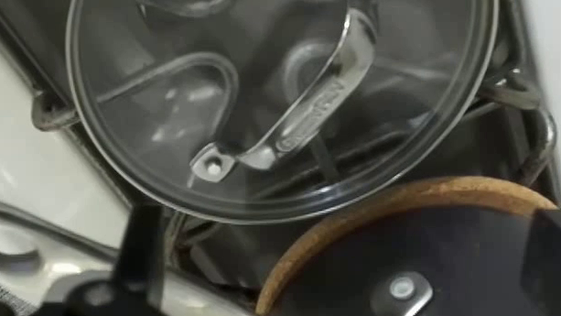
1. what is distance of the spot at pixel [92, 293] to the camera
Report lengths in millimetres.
Somewhere near 112 millimetres.
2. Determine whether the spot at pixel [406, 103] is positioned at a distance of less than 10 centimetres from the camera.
No.
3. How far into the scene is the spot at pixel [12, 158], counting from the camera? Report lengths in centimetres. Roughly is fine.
I'd say 33 centimetres.
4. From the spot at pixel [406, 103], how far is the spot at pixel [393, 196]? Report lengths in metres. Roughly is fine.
Roughly 0.05 metres.
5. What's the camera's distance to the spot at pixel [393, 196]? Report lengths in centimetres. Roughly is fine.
That's 33 centimetres.
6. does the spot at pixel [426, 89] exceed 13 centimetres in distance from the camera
Yes.
